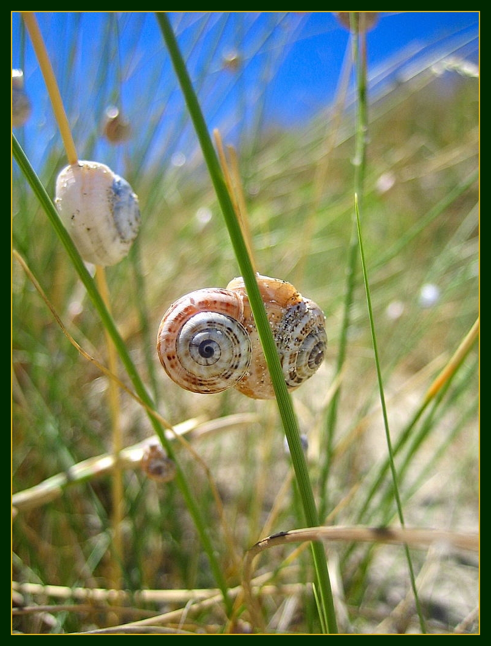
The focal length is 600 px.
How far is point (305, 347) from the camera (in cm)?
11.1
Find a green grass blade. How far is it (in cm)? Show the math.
Position in the image: (256, 311)
Opposite edges: (160, 13), (332, 628)
Size in the image = √((332 − 160)² + (628 − 13)²) = 639 px
True size ≈ 9.8 cm
Depth = focal length × true size ÷ size in the image = 600 × 9.8 ÷ 639 = 9.2 cm
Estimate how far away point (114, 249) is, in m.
0.118
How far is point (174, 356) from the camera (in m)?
0.103
